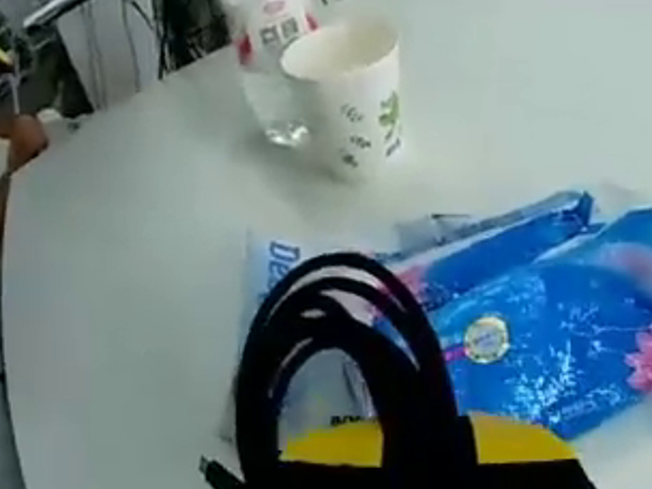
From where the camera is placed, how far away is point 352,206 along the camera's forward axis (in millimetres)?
271

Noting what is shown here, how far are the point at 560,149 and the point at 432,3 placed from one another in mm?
304

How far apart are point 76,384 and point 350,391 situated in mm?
166

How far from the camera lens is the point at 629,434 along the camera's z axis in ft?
0.479

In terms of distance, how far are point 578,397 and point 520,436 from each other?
8.0 centimetres

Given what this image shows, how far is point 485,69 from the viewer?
1.134 ft

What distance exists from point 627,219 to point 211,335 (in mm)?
208

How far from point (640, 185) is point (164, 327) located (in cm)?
29.6

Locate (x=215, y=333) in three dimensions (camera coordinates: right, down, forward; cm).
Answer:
(-5.9, 4.7, 23.3)

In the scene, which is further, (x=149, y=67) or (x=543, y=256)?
(x=149, y=67)

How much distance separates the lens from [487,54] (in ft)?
1.192

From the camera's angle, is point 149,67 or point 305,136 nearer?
point 305,136

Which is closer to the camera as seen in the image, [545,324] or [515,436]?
[515,436]

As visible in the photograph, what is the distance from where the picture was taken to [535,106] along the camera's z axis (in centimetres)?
30.1

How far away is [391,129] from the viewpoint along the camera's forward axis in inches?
10.22

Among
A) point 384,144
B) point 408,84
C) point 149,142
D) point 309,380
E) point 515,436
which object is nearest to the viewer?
point 515,436

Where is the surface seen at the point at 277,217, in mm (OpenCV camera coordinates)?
(-30, -16, 279)

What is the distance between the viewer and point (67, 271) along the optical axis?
0.296 metres

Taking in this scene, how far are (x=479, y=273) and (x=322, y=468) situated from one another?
0.130 m

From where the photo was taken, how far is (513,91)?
31.9 cm

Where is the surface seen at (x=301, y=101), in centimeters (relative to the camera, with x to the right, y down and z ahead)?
(-1.5, -7.9, 24.5)

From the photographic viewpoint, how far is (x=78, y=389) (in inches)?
8.97

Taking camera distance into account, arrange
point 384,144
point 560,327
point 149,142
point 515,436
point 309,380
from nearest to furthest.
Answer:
point 515,436 < point 560,327 < point 309,380 < point 384,144 < point 149,142
